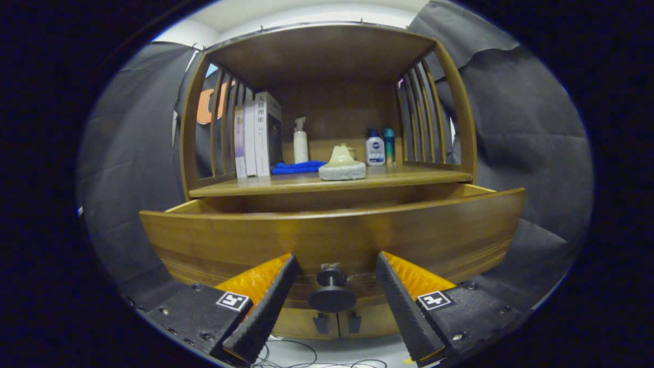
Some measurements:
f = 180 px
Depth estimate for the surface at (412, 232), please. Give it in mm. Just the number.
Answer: 139
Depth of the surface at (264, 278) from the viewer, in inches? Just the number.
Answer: 3.9
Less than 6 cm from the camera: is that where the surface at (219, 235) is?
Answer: no
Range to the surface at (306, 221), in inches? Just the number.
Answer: 5.4
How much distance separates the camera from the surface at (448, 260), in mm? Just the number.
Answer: 147
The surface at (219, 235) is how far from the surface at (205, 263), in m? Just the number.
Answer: 0.065
